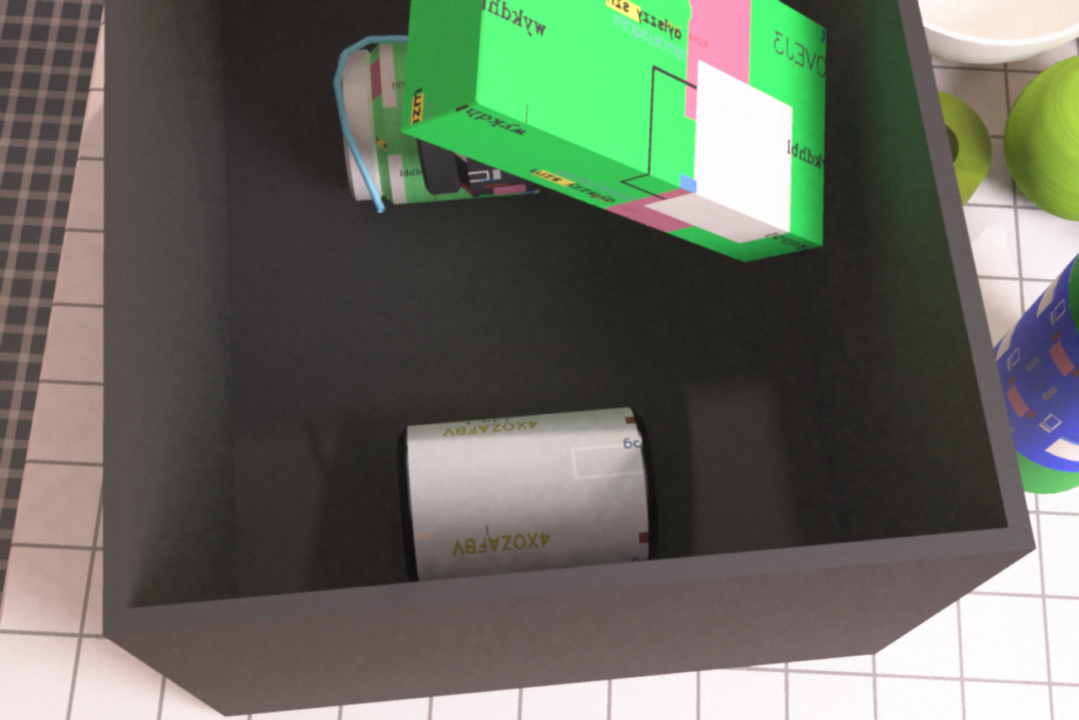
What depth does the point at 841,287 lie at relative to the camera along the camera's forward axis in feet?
2.176

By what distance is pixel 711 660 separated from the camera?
653mm

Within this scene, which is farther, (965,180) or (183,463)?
(965,180)

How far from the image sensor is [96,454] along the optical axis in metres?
0.711

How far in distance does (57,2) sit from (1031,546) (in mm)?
1437

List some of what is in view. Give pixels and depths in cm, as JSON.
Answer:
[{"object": "box", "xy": [636, 109], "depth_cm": 50.9}]

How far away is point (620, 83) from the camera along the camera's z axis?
0.505 m

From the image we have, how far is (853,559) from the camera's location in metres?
0.478

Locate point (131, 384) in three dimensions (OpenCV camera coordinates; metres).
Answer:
(-0.138, 0.008, 0.500)

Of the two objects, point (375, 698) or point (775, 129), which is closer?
point (775, 129)

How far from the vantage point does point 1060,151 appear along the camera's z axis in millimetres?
709

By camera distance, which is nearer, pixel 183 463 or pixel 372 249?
pixel 183 463

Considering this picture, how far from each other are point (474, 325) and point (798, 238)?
21.3 centimetres

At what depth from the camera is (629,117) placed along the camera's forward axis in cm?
50.6

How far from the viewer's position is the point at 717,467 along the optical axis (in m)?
0.713

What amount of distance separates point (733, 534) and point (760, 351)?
95mm

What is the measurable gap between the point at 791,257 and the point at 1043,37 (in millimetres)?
162

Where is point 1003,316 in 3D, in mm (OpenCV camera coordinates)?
(234, -22, 747)
